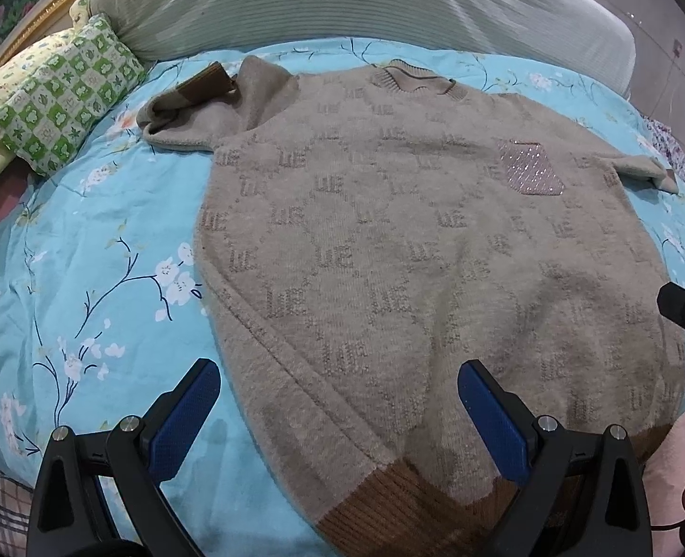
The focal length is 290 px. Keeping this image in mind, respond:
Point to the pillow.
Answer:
(71,96)

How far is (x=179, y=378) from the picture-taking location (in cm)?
16.7

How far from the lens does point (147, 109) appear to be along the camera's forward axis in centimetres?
29.0

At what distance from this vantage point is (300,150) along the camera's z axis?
10.49 inches

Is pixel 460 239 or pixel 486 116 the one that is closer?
pixel 460 239

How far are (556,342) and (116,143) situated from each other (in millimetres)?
602

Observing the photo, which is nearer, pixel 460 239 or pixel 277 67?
pixel 460 239

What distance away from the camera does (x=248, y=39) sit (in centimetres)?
41.3

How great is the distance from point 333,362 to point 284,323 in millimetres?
41

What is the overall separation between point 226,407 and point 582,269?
288 mm

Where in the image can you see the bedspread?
[85,253]

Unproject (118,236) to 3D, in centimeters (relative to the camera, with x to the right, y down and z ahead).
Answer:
(-22.7, -4.2, 23.0)

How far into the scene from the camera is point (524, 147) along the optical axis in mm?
269

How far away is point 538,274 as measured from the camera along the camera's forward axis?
0.625 feet

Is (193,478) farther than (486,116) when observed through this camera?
No

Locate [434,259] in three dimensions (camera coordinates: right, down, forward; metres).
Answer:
(0.068, -0.014, 0.209)

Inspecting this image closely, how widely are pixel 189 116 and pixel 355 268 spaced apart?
327 millimetres

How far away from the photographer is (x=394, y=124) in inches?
11.40

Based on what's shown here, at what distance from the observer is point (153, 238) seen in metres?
0.23
